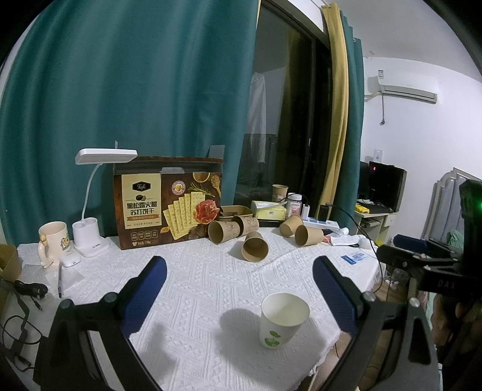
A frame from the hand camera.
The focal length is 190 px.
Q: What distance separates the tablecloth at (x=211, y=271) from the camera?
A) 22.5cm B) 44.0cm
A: B
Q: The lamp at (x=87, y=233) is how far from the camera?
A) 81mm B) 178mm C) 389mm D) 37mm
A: C
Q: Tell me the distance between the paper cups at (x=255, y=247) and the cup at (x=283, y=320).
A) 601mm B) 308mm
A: B
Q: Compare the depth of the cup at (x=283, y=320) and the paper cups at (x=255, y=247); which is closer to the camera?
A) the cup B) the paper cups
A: A
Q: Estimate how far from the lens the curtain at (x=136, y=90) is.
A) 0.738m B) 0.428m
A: B
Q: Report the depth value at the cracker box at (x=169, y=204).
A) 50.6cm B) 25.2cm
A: A
